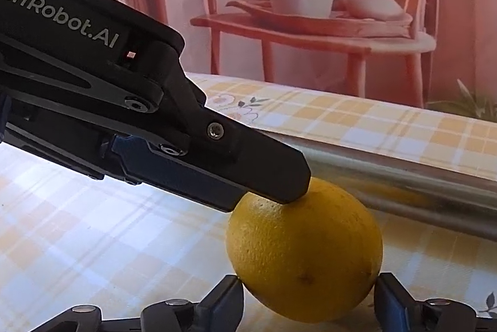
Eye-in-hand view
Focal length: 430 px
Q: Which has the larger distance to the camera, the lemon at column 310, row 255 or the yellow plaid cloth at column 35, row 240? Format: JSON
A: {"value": "yellow plaid cloth"}
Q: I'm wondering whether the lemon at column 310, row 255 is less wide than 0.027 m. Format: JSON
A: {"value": false}
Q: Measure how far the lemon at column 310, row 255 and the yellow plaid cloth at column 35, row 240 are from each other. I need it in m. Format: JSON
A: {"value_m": 0.193}
